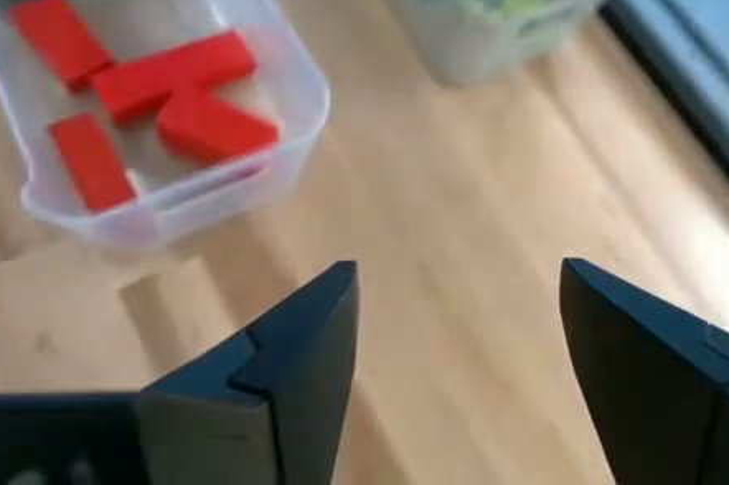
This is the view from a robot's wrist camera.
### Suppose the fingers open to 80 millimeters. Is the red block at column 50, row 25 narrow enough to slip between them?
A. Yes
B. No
A

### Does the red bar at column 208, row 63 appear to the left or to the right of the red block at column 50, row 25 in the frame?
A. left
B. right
B

